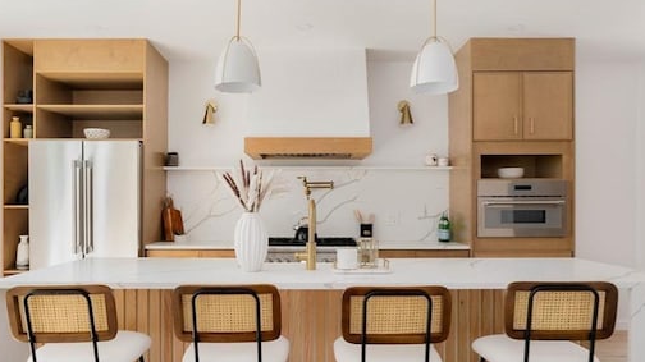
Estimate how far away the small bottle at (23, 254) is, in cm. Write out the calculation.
Edge pixels: (22, 234), (22, 270)
Real size ≈ 29.3 cm
Size in pixels = 270 - 234 = 36 px
Focal length ≈ 520 px
Distance = focal length * real size / size in pixels = 520 * 29.3 / 36 = 423.2 cm
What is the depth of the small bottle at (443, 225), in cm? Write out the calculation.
Edge pixels: (445, 211), (445, 243)
Real size ≈ 28.3 cm
Size in pixels = 243 - 211 = 32 px
Distance = focal length * real size / size in pixels = 520 * 28.3 / 32 = 459.9 cm
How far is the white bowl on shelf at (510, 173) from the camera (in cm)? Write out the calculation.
Edge pixels: (497, 172), (524, 172)
Real size ≈ 22.5 cm
Size in pixels = 524 - 497 = 27 px
Distance = focal length * real size / size in pixels = 520 * 22.5 / 27 = 433.3 cm
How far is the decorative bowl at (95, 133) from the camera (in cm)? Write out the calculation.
Edge pixels: (83, 133), (110, 133)
Real size ≈ 22.7 cm
Size in pixels = 110 - 83 = 27 px
Distance = focal length * real size / size in pixels = 520 * 22.7 / 27 = 437.2 cm
